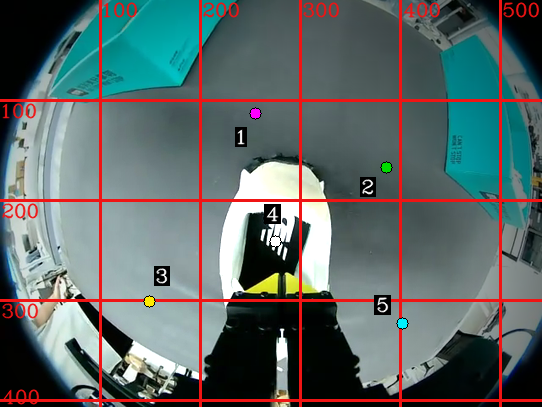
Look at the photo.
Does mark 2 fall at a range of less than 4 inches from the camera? No.
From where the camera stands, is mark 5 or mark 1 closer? Of mark 1 and mark 5, the one nearer the lens is mark 1.
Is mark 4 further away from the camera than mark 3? No.
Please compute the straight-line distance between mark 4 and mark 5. The direct distance between mark 4 and mark 5 works out to 14.4 inches.
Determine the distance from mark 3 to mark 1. The distance of mark 3 from mark 1 is about 14.8 inches.
